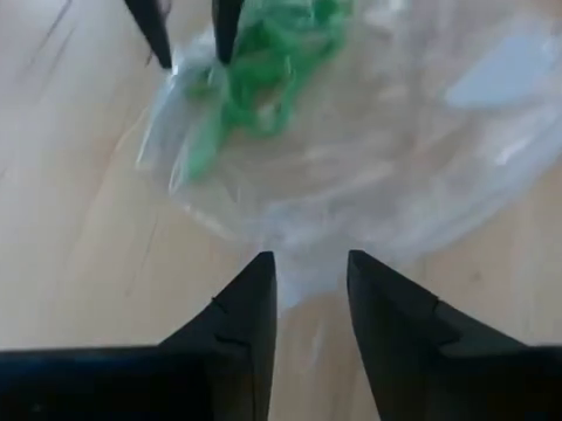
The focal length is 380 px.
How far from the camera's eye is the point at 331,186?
0.156 metres

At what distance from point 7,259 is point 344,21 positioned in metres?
0.181

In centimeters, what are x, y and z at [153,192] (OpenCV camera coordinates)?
(-5.2, -0.8, 15.7)

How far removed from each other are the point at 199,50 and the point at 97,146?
0.065m

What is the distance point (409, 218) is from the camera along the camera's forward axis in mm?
151

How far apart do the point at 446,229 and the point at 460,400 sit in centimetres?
10.5

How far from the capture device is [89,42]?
0.605 feet

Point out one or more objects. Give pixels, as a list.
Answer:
- green bands (271, 59)

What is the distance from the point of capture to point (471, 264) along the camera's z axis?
144 millimetres

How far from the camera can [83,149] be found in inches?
6.46

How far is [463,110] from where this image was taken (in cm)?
16.7

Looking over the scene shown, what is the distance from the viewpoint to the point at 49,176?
160mm

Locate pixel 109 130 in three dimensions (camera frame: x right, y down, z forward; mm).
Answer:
(-76, -35, 167)

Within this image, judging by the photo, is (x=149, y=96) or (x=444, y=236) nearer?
(x=444, y=236)

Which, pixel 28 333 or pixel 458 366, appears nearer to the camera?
pixel 458 366

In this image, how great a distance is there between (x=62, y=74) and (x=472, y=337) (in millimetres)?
197

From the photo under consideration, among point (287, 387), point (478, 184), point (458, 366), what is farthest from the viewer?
point (478, 184)

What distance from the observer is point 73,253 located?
0.487 ft
